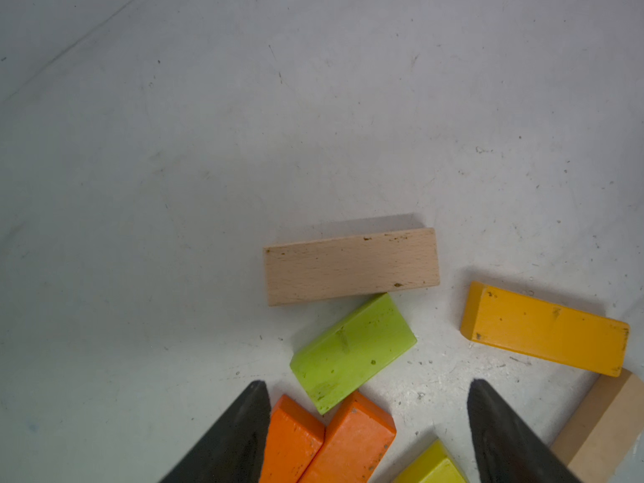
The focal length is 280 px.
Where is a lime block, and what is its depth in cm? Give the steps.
Location: (352, 352)
Edge pixels: (303, 388), (403, 317)
Apparent size = √((403 - 303)² + (388 - 317)²) = 123 px
Physical size ≈ 6.0 cm
Distance = focal length × physical size / apparent size = 280 × 6.0 / 123 = 13.7 cm
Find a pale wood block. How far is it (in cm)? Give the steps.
Location: (350, 265)
Edge pixels: (265, 276), (436, 255)
Apparent size = √((436 - 265)² + (276 - 255)²) = 172 px
Physical size ≈ 8.8 cm
Distance = focal length × physical size / apparent size = 280 × 8.8 / 172 = 14.3 cm
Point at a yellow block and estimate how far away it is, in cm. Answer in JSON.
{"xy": [433, 465], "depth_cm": 15.0}
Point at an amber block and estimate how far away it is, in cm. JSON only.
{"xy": [544, 328], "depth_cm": 15.4}
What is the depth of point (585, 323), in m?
0.155
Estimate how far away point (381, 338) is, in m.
0.146
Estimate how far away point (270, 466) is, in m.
0.140
